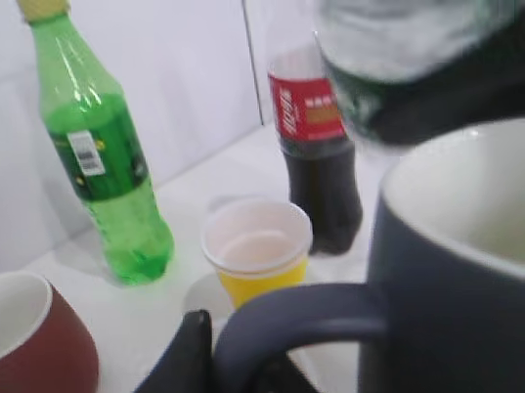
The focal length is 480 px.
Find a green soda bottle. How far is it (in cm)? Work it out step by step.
Pixel: (105, 166)
Edge pixels: (55, 150), (133, 124)
Size in pixels = √((133 − 55)² + (150 − 124)²) = 82 px
True size ≈ 5.8 cm
Depth = focal length × true size / size in pixels = 480 × 5.8 / 82 = 34.0 cm
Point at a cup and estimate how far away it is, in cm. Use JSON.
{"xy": [456, 293], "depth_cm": 7.1}
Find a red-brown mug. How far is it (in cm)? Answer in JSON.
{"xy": [7, 361], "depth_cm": 27.2}
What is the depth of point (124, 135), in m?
0.345
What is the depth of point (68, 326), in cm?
30.5
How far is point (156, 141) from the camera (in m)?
0.519
